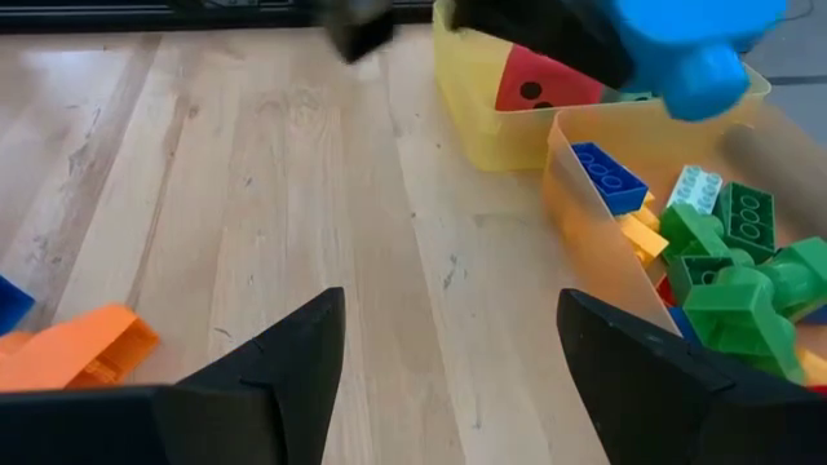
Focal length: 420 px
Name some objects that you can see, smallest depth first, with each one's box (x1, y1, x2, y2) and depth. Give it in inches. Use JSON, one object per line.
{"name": "bright blue plastic toy", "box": [597, 0, 786, 121], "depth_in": 6.1}
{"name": "green toy block", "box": [684, 266, 804, 384], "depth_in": 8.1}
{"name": "orange toy block", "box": [0, 305, 159, 391], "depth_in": 8.6}
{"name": "green toy block", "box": [756, 238, 827, 322], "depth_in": 9.2}
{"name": "green toy block", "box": [667, 256, 734, 306], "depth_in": 9.9}
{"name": "blue toy block", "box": [0, 275, 35, 336], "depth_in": 10.0}
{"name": "red toy block", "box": [656, 276, 678, 307], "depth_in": 10.4}
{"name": "blue toy block", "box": [572, 142, 647, 216], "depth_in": 10.5}
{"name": "yellow toy block", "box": [618, 214, 668, 266], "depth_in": 10.8}
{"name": "green toy block", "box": [660, 203, 731, 264], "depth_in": 11.1}
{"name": "yellow toy block", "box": [629, 207, 660, 232], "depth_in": 11.5}
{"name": "green toy block", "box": [713, 182, 775, 264], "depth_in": 12.2}
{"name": "light blue toy brick", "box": [667, 165, 722, 214], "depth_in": 13.2}
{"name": "yellow plastic bin", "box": [543, 102, 827, 356], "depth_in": 13.4}
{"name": "yellow plastic bin", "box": [433, 0, 770, 172], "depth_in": 17.2}

